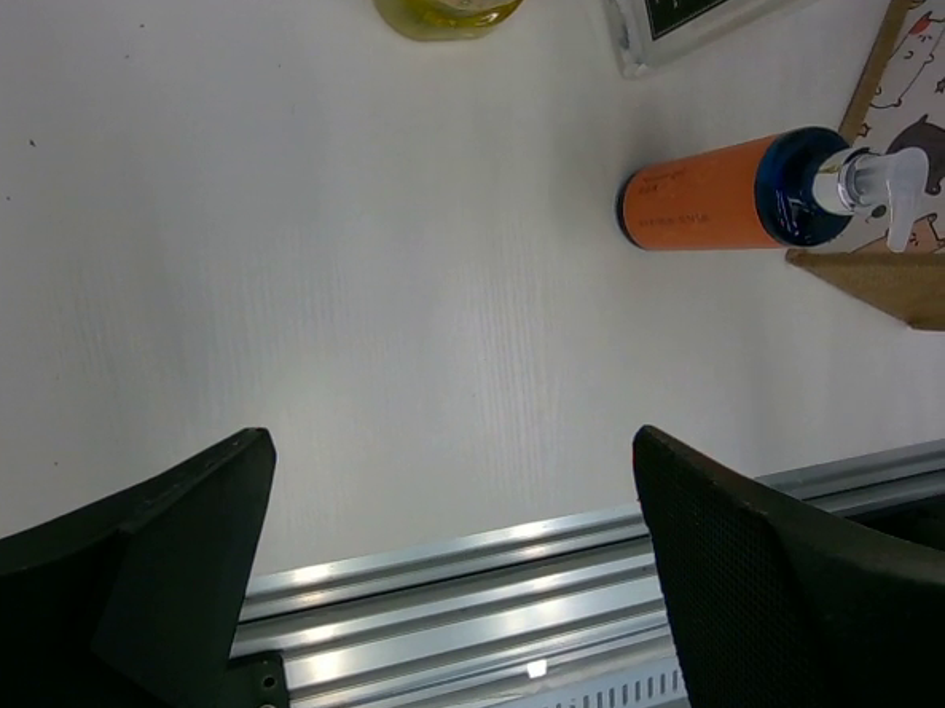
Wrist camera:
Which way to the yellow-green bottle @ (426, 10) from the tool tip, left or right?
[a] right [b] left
b
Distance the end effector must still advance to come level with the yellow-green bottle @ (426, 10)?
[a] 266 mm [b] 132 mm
a
